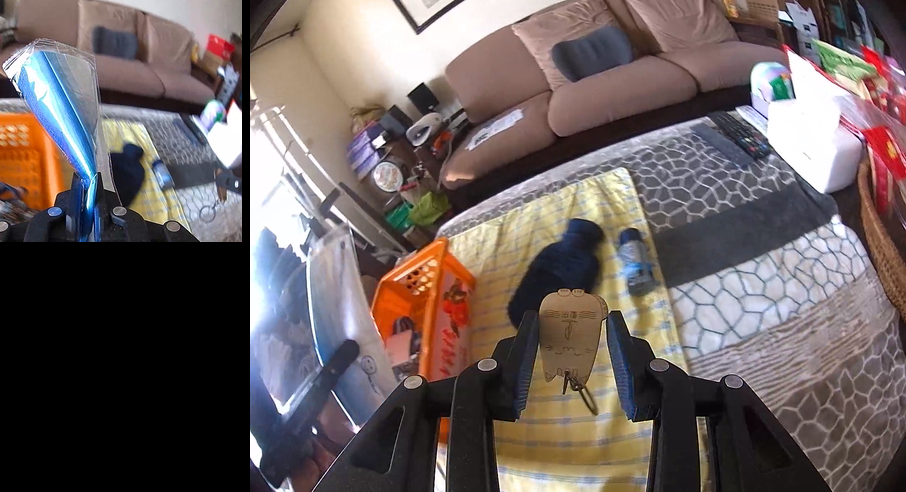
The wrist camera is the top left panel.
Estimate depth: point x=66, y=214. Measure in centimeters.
The depth is 7.1 centimeters.

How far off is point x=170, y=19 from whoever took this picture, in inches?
I'd estimate 68.4 inches.

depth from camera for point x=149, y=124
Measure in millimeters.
Estimated at 649 millimeters.

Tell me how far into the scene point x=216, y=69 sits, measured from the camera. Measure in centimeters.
I'd say 193.6 centimeters.

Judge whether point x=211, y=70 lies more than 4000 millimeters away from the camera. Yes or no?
no

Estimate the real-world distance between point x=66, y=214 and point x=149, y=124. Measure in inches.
Close to 23.4 inches.

